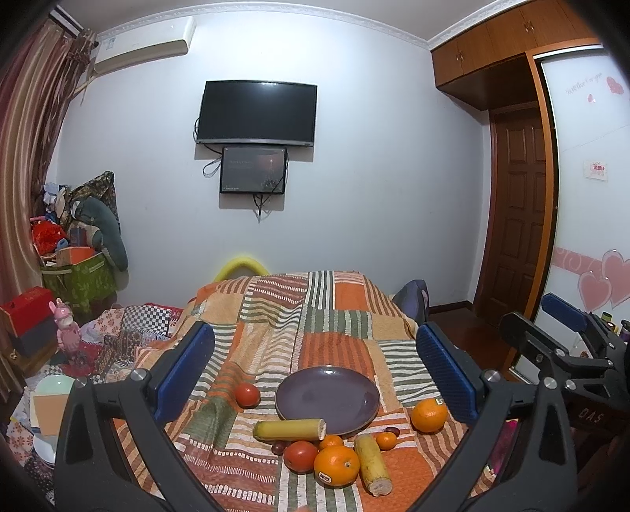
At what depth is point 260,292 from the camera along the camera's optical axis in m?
0.746

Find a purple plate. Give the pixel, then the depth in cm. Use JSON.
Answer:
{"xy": [327, 398], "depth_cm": 40.1}

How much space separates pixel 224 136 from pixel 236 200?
41.0 centimetres

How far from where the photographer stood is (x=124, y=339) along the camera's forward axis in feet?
2.222

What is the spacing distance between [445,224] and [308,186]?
1.189 meters

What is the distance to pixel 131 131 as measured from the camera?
111.0cm

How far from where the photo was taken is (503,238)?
1682 mm

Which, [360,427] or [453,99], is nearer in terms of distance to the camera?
[360,427]

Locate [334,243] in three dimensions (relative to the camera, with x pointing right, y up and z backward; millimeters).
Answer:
(125, 74, -1623)

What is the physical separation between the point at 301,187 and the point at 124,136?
1316 millimetres

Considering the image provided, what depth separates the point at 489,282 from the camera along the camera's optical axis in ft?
6.019

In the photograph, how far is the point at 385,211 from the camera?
165.8 centimetres

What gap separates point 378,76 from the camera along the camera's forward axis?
1411 mm

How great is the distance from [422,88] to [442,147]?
54.0cm

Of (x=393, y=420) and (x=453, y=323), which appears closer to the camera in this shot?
(x=393, y=420)

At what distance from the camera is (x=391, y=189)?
5.352ft

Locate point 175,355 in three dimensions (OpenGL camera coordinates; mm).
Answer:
(-59, -42, -83)

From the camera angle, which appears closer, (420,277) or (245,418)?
(245,418)

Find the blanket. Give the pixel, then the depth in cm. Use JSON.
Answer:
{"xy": [335, 315], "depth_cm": 71.4}

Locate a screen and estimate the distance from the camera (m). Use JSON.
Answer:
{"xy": [256, 112], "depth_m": 1.247}

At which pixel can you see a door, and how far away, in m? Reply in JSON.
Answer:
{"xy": [516, 221], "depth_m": 1.531}
